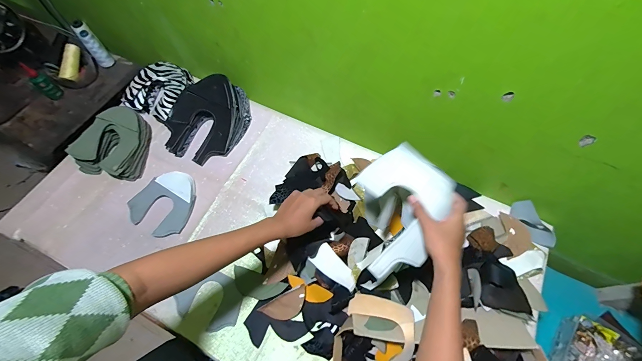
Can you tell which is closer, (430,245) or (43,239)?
(430,245)

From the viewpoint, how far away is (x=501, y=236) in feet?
2.141

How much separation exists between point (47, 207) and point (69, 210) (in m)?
0.058

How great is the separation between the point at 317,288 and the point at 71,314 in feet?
1.534

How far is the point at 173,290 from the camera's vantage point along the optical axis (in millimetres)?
386

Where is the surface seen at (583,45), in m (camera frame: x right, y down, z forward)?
(0.349, -0.180, 0.384)

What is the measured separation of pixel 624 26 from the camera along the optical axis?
35.0 cm

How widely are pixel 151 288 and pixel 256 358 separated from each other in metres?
0.338

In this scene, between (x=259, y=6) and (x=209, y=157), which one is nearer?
(x=259, y=6)

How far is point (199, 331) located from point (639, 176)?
2.888 feet

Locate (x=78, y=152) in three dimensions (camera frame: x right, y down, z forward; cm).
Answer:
(-64.8, -7.4, 77.2)

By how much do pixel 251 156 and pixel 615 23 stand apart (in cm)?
72.1

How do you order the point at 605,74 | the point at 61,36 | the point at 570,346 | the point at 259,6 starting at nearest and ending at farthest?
1. the point at 605,74
2. the point at 259,6
3. the point at 570,346
4. the point at 61,36

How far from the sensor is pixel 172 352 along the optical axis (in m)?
0.635

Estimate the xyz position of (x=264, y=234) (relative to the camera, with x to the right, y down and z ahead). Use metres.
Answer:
(-0.094, 0.090, 0.478)

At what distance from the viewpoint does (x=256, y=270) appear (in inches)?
26.39

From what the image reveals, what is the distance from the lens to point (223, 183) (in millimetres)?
761

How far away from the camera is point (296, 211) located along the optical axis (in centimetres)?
51.6

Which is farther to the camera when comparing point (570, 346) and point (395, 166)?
point (570, 346)

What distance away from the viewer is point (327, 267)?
1.971 feet

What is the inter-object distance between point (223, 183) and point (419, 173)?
0.509m

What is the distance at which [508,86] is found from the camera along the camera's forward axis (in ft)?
1.565

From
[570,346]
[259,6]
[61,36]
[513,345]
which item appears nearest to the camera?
[513,345]
